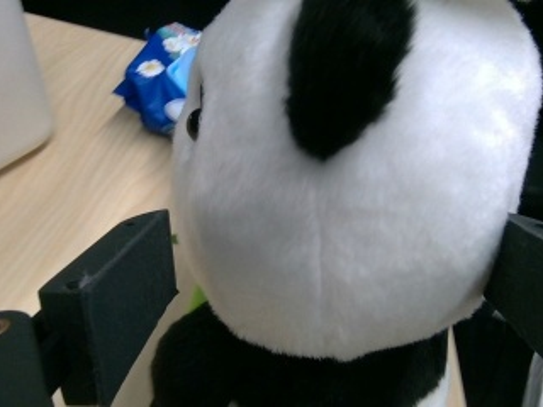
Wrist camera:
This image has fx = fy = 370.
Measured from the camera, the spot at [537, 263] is 2.9 inches away.
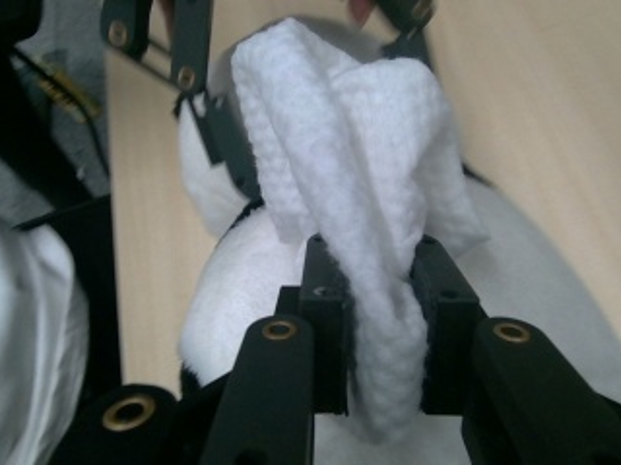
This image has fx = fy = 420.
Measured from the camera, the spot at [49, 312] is 12.9 inches away.
